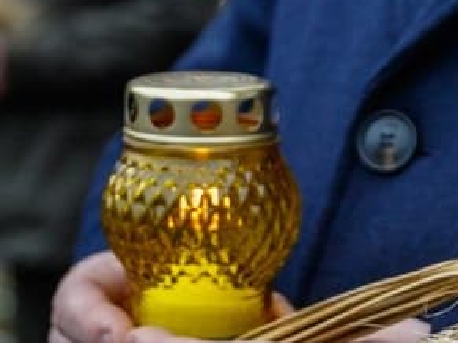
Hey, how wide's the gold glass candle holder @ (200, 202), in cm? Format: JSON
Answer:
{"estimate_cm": 8}
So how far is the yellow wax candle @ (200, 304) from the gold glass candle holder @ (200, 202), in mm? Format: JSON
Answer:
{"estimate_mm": 48}
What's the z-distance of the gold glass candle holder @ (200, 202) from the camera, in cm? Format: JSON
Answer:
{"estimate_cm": 87}
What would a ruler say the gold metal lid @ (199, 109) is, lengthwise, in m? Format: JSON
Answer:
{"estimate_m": 0.06}
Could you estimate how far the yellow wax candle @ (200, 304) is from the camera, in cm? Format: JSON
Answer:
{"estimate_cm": 89}
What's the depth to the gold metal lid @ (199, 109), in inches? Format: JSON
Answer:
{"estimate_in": 33}
